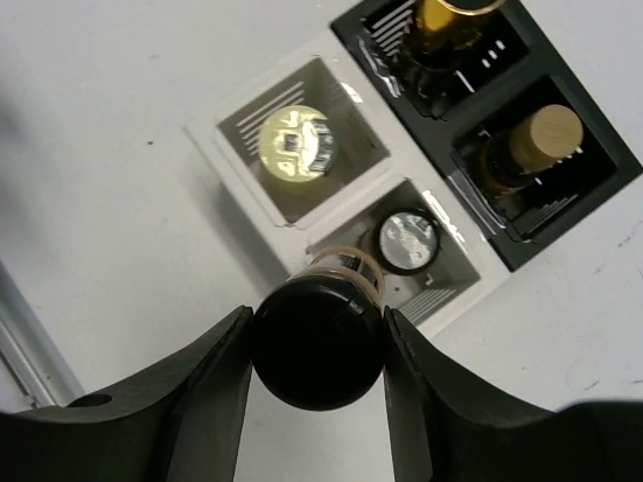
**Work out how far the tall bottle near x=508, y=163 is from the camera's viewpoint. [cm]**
26.1

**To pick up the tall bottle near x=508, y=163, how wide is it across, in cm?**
2.8

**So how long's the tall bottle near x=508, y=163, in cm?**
7.1

